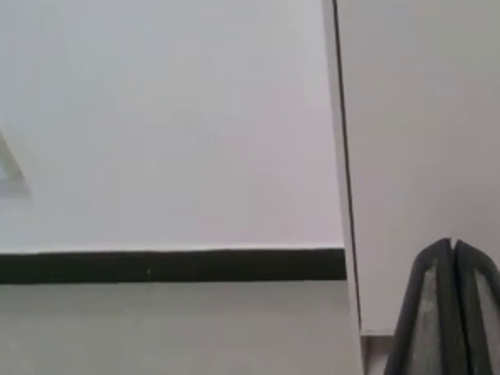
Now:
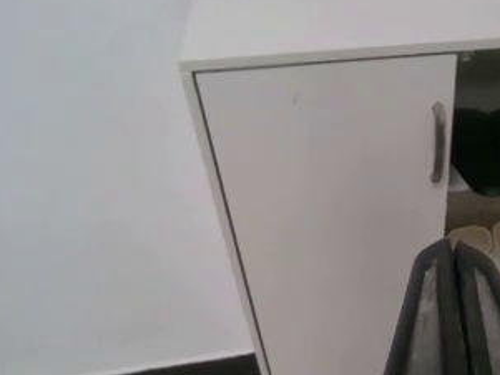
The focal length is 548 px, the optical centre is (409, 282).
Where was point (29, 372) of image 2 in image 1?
[103, 233]
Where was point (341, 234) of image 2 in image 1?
[476, 2]
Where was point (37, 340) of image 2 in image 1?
[114, 194]
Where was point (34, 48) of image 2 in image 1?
out of view
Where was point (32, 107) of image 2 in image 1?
out of view
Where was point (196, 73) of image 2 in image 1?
out of view
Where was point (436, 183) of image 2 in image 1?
out of view
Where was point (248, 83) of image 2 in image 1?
out of view
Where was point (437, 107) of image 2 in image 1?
out of view
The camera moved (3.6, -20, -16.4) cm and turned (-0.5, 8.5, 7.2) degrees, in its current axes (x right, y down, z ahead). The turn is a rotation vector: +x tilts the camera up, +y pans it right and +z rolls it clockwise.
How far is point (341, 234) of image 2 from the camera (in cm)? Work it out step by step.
In image 1: (476, 2)
Lens distortion: small
Without the rotation = (476, 2) rotated by (0.5, -8.5, -7.2) degrees = (359, -4)
Parallax in y = -4 − 234 = -238 px
Pixels from centre = -4 − 282 = -286 px
Depth = (focal length × move down − pixels from centre × move ahead) / parallax = (548 × (-20) − (-286) × (-16.4)) / (-238) = (-10960 − 4690.4) / (-238) = -15650.4 / (-238) = 65.8 cm
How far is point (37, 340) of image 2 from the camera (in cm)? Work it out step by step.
In image 1: (114, 194)
Lens distortion: small
Without the rotation = (114, 194) rotated by (0.5, -8.5, -7.2) degrees = (-12, 227)
Parallax in y = 227 − 340 = -113 px
Pixels from centre = 227 − 282 = -55 px
Depth = (focal length × move down − pixels from centre × move ahead) / parallax = (548 × (-20) − (-55) × (-16.4)) / (-113) = (-10960 − 902) / (-113) = -11862 / (-113) = 105.0 cm
